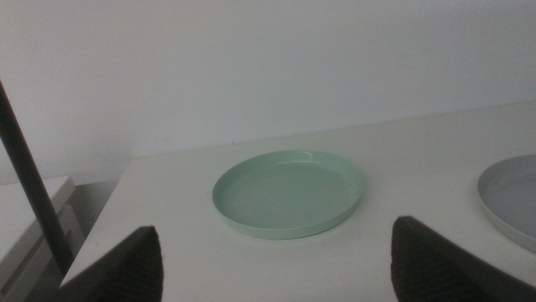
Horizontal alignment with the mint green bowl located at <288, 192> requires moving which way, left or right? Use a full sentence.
To line up with the mint green bowl located at <288, 192>, the gripper must shift right.
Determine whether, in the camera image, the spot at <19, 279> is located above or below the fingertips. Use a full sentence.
The spot at <19, 279> appears below the fingertips in the camera image.
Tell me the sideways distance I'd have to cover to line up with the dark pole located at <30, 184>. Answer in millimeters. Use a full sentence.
The lateral offset of the dark pole located at <30, 184> from the gripper fingertips is 246 millimeters left.
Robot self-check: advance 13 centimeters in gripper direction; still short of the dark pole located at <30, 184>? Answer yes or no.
Yes.
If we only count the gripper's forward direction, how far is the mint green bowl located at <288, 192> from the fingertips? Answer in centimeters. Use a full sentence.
The along-axis distance from the fingertips to the mint green bowl located at <288, 192> works out to 31.8 centimeters.
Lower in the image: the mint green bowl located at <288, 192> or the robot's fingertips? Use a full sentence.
The robot's fingertips are lower in the image.
